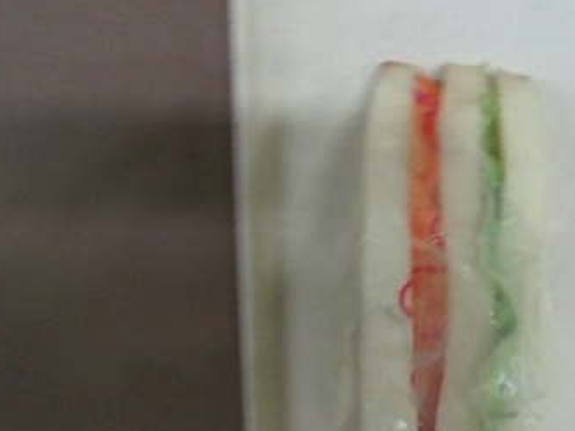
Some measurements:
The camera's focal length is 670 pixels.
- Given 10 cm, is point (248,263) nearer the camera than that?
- no
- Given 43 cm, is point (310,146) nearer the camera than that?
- yes
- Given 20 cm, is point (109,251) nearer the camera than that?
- no
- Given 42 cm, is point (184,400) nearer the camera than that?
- yes
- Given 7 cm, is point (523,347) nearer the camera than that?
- no
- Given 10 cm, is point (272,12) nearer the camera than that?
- no
